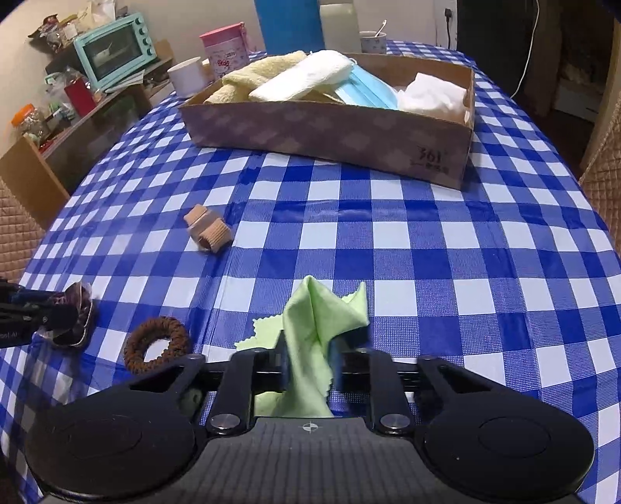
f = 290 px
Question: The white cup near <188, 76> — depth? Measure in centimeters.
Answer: 49.3 cm

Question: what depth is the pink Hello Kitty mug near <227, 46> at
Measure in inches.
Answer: 17.6 in

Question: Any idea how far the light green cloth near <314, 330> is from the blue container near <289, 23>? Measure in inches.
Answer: 21.5 in

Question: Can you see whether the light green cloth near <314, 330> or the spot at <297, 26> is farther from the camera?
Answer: The spot at <297, 26>

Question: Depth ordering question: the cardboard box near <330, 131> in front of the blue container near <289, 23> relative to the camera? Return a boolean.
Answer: True

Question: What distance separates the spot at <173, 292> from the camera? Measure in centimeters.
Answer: 21.5 cm

